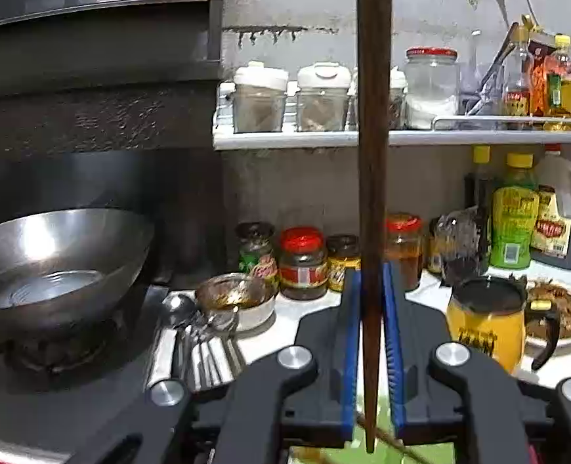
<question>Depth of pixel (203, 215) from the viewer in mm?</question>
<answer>697 mm</answer>
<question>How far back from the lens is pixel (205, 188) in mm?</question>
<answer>682 mm</answer>
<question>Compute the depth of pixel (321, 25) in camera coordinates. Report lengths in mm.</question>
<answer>616 mm</answer>
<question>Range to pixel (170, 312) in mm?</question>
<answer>627 mm</answer>
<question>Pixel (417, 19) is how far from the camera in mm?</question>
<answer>624 mm</answer>
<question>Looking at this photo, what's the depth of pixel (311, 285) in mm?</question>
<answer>678 mm</answer>
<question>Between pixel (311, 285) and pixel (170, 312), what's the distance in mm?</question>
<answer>239 mm</answer>
